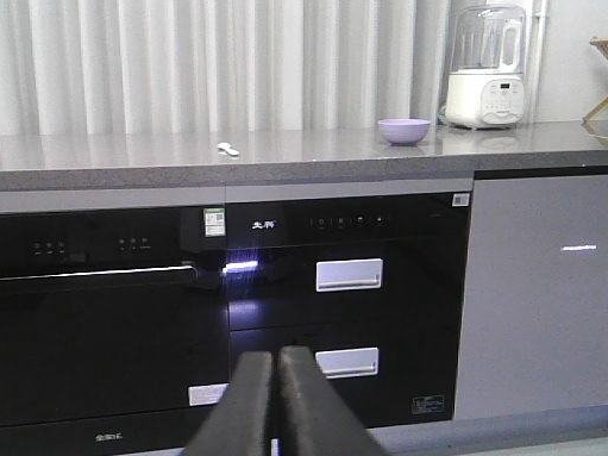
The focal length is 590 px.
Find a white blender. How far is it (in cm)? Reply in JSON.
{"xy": [484, 69], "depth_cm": 177.3}
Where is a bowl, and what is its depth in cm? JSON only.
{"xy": [403, 129], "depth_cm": 145.4}
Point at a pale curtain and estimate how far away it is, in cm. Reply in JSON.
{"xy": [140, 52], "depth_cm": 179.9}
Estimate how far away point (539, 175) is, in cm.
139.2
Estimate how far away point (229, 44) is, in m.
1.826
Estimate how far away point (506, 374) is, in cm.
155.2
